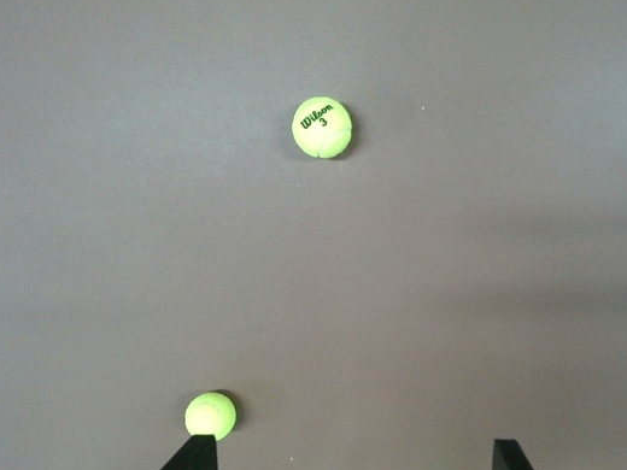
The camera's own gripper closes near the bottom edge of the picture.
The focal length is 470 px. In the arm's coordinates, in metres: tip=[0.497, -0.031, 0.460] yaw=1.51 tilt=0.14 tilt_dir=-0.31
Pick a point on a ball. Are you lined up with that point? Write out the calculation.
Ball: pixel (321, 121)
Going straight down, the gripper lands at: (389, 256)
Gap right in the picture ≈ -0.070 m
Gap up in the picture ≈ 0.164 m
Picture right, in the arm's axes = (cos(yaw), sin(yaw)) = (cos(1.51), sin(1.51)) = (0.061, 0.998)
Picture up, in the arm's axes = (-sin(yaw), cos(yaw)) = (-0.998, 0.061)
Move = gap right · picture right + gap up · picture up = -0.070 · (0.061, 0.998) + 0.164 · (-0.998, 0.061) = (-0.168, -0.060) m
Goal = tip + move = (0.497, -0.031) + (-0.168, -0.060) = (0.329, -0.091) m
Distance to move = √((-0.168)² + (-0.060)²) = 0.178 m
Lined up (within 0.02 m)? 0.178 ≥ 0.02, so no
